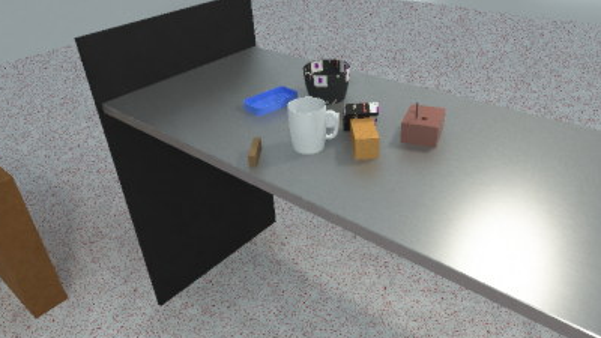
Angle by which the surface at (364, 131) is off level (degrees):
1
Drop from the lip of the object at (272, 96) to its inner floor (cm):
1.9
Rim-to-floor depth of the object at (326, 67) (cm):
8.3
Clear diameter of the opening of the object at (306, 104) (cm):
8.4
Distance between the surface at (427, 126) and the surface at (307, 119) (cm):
27.3
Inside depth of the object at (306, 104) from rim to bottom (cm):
10.3
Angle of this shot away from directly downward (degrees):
57
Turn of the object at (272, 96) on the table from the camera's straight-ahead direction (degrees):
51
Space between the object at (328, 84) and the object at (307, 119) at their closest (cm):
17.3
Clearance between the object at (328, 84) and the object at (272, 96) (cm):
2.8
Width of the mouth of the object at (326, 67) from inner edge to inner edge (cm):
12.1
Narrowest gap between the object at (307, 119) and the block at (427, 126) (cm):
14.3
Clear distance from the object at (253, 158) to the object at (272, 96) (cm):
18.0
